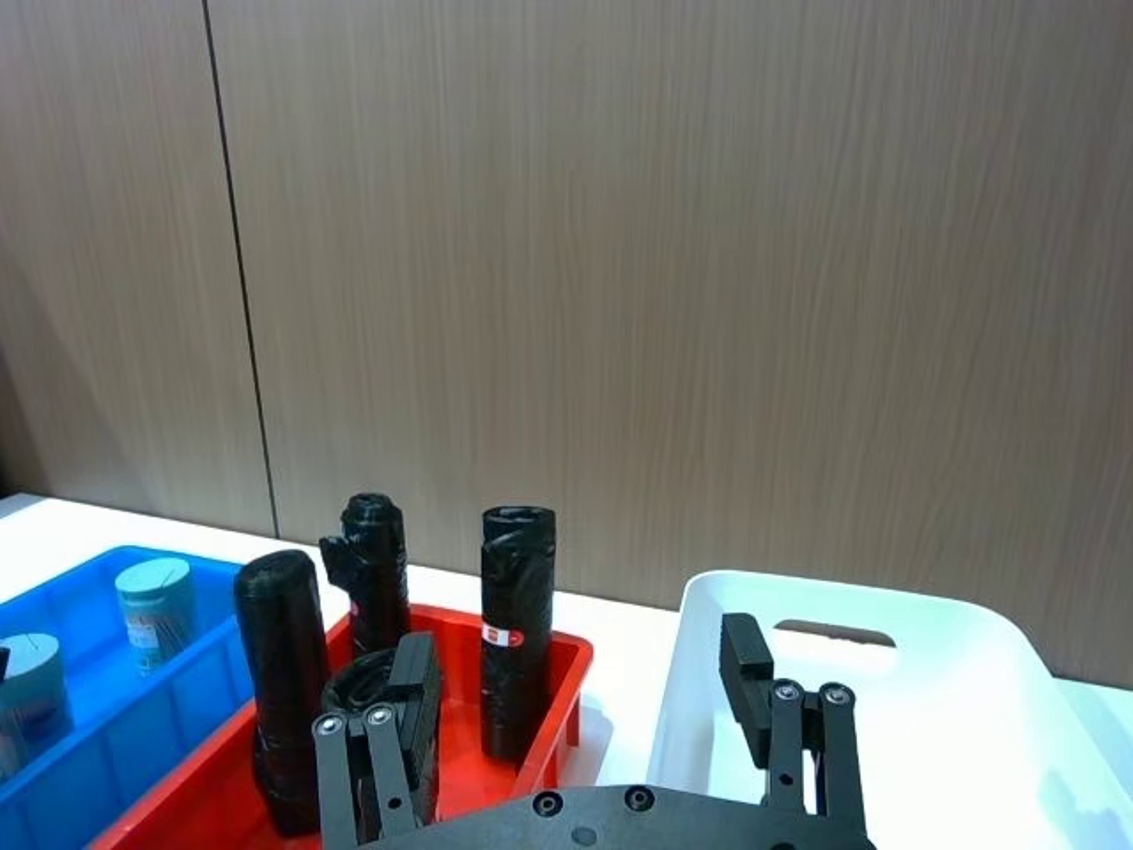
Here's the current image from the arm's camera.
Can the hand, opened 1 inch, get around the black cylinder at (x=517, y=553)? True or false? false
Tell me the actual length of the black cylinder at (x=517, y=553). Use inches. A rough figure will do. Digits only. 6
Distance of the blue box from the lens, in inches? A rough figure will do. Digits only. 16
